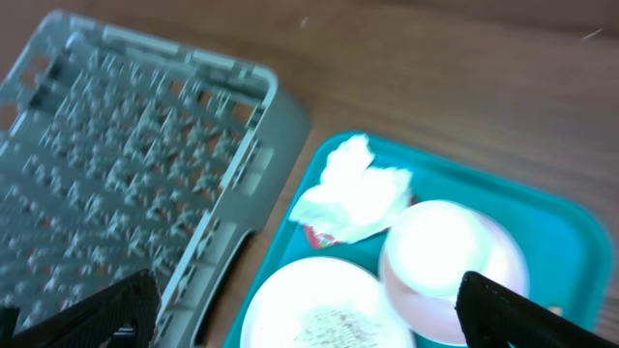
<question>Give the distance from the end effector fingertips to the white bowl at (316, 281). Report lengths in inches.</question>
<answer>10.8in</answer>
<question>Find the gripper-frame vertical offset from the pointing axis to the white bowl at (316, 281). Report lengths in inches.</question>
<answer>7.4in down</answer>
